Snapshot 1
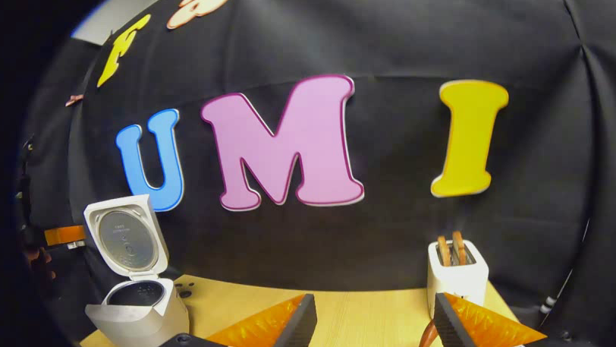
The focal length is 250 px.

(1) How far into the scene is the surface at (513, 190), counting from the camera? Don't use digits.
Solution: four hundred twenty-four millimetres
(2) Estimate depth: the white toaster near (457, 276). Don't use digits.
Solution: three hundred sixty-two millimetres
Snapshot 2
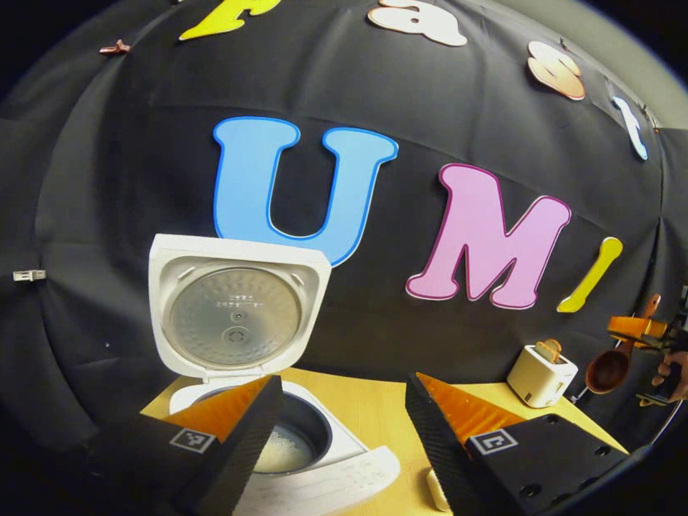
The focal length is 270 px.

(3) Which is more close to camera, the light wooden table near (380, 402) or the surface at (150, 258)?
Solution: the surface at (150, 258)
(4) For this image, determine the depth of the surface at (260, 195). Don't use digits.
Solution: four hundred fifty-three millimetres
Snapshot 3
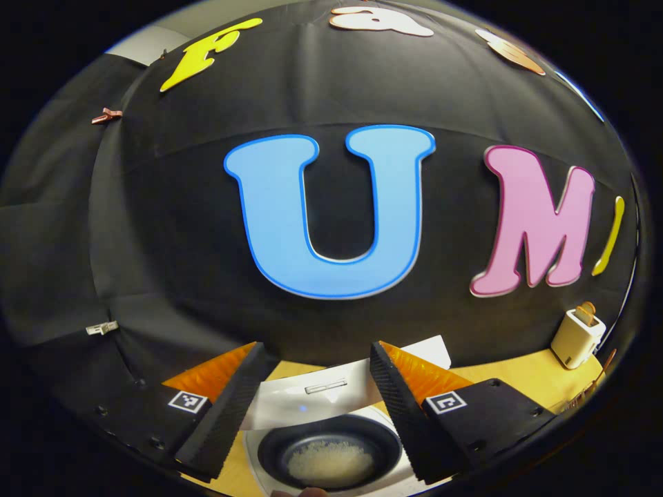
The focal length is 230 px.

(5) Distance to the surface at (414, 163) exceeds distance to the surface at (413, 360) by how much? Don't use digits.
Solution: one hundred seventy-nine millimetres
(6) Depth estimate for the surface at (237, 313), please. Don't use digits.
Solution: four hundred sixty millimetres
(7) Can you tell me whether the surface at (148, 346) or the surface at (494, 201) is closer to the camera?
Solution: the surface at (494, 201)
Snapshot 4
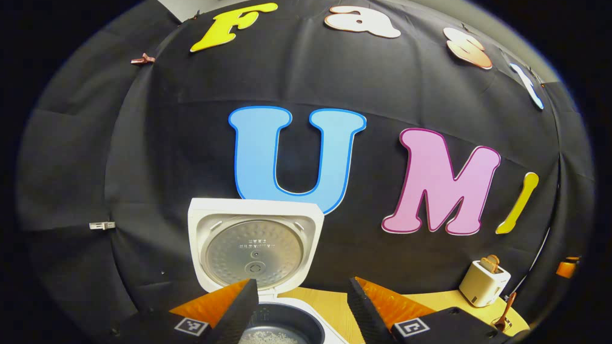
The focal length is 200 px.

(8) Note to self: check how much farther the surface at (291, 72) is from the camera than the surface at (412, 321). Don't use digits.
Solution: three hundred ninety-one millimetres
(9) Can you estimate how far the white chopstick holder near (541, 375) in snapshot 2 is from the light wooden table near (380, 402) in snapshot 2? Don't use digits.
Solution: four hundred eighty-three millimetres
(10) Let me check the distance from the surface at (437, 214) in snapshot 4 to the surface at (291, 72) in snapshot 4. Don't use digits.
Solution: five hundred eighty-one millimetres
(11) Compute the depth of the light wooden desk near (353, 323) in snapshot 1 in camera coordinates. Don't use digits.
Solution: four hundred eighty-two millimetres
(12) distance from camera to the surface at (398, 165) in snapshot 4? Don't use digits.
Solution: four hundred forty millimetres
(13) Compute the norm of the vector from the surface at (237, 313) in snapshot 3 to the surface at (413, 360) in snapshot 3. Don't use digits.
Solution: four hundred forty-eight millimetres
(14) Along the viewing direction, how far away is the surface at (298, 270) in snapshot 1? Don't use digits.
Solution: six hundred forty-nine millimetres
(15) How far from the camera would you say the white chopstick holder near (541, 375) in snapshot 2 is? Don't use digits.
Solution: five hundred thirty-four millimetres
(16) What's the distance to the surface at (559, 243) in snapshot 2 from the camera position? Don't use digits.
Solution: four hundred seventy-one millimetres
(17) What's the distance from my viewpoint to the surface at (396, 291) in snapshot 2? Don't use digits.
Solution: five hundred forty-one millimetres
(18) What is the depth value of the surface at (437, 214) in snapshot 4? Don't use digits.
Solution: four hundred forty-one millimetres
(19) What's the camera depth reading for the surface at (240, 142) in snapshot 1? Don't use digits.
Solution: five hundred thirty-seven millimetres
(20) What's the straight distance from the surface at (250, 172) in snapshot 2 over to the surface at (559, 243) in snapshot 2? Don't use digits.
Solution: six hundred eighty-nine millimetres
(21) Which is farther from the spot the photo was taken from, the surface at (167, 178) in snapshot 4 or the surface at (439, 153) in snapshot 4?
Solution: the surface at (167, 178) in snapshot 4
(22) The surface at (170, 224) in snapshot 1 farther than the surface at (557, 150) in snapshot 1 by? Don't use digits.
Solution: three hundred twenty-eight millimetres
